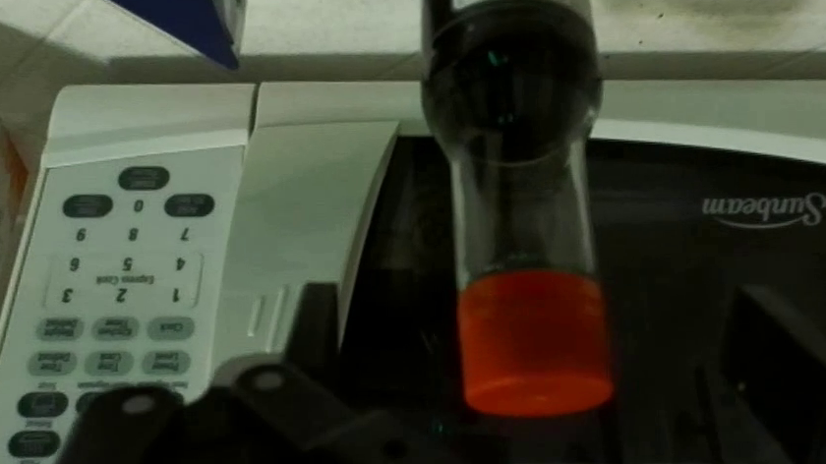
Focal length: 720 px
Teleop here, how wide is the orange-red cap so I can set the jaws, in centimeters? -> 3.1 centimetres
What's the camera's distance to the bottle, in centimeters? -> 17.4 centimetres
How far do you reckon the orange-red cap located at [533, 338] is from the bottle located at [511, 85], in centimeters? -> 6.4 centimetres
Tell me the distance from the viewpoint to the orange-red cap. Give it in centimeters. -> 14.7 centimetres
